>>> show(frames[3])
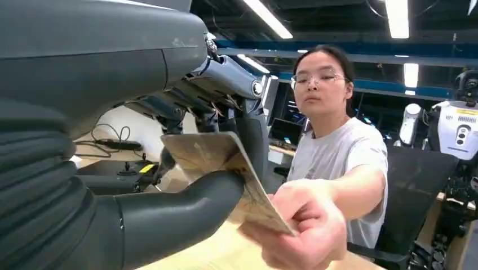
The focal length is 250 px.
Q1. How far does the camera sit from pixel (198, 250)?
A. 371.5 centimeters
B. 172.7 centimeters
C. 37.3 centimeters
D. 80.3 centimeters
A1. C. 37.3 centimeters

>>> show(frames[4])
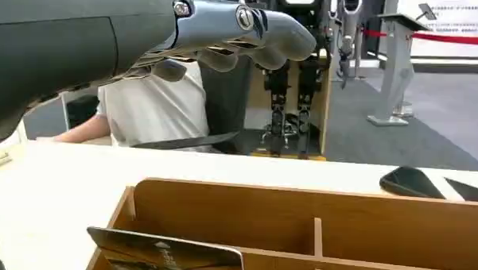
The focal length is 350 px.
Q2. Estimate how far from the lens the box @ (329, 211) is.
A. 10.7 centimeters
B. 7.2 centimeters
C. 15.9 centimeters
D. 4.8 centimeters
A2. C. 15.9 centimeters

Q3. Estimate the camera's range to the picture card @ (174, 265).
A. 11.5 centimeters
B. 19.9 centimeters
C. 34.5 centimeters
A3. A. 11.5 centimeters

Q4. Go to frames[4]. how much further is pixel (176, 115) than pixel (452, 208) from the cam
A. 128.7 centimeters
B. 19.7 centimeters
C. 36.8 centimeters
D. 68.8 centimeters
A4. D. 68.8 centimeters

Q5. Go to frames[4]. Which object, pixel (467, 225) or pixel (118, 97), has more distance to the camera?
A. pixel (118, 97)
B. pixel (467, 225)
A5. A. pixel (118, 97)

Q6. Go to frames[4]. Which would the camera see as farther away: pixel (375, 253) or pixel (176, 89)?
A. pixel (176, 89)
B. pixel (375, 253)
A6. A. pixel (176, 89)

